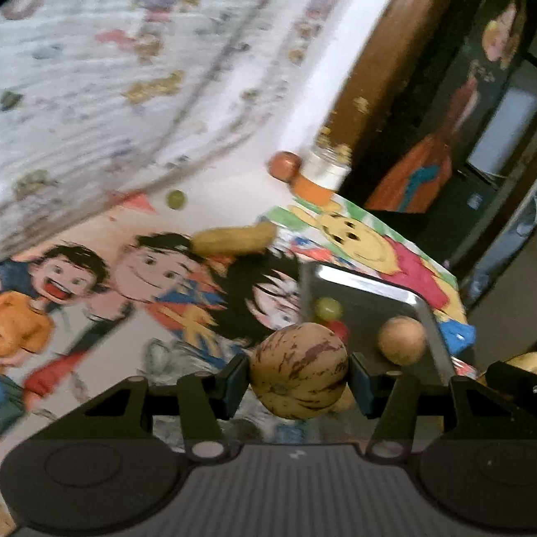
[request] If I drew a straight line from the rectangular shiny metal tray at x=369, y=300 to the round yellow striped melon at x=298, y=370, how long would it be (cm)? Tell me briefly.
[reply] I get 29.5 cm.
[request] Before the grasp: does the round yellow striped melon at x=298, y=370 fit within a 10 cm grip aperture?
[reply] Yes
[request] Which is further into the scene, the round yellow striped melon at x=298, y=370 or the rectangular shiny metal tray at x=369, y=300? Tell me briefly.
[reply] The rectangular shiny metal tray, by depth.
